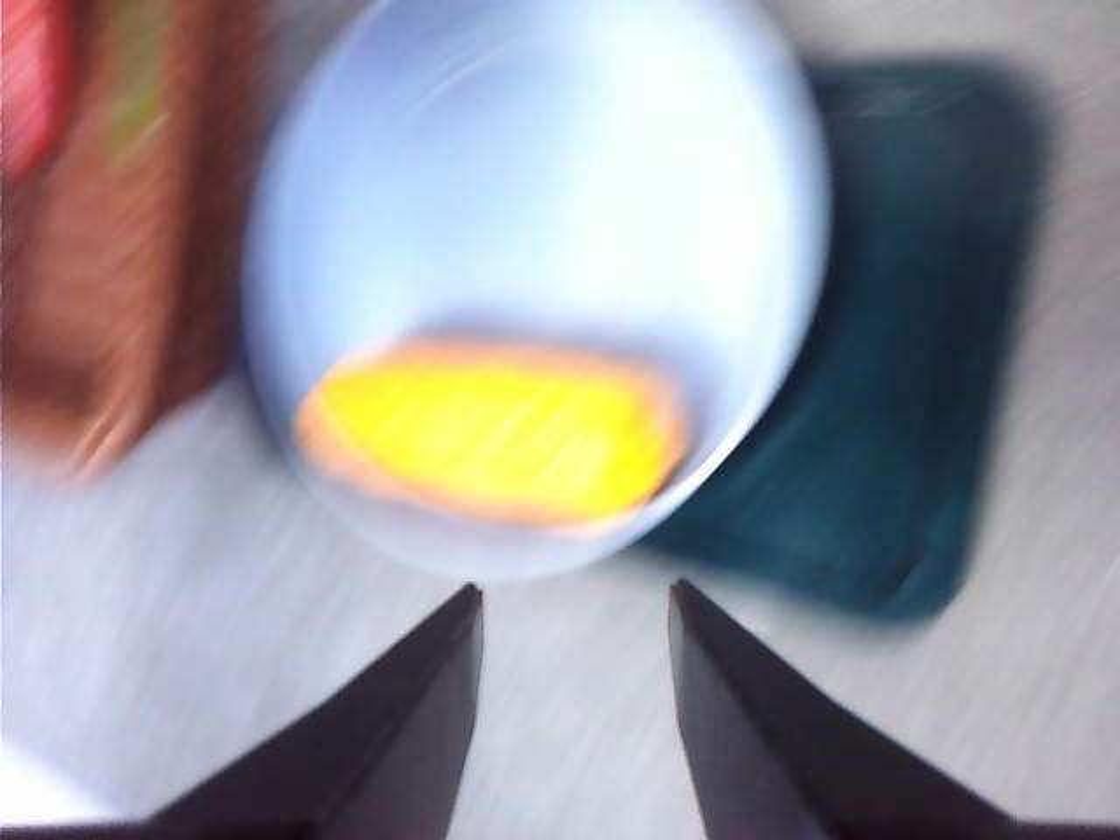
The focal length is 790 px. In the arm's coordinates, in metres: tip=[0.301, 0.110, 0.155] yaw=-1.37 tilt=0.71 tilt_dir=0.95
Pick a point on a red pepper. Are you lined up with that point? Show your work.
Red pepper: at (37, 62)
Where the gripper would land, going straight down: (792, 569)
Gap right in the picture ≈ -0.320 m
Gap up in the picture ≈ 0.219 m
Picture right, in the arm's axes = (cos(yaw), sin(yaw)) = (cos(-1.37), sin(-1.37)) = (0.199, -0.980)
Picture up, in the arm's axes = (-sin(yaw), cos(yaw)) = (0.980, 0.199)
Move = gap right × picture right + gap up × picture up = -0.320 × (0.199, -0.980) + 0.219 × (0.980, 0.199) = (0.151, 0.357) m
Target = tip + move = (0.301, 0.110) + (0.151, 0.357) = (0.452, 0.467) m
Length of the move = √(0.151² + 0.357²) = 0.388 m
Lined up (within 0.02 m)? 0.388 ≥ 0.02, so no
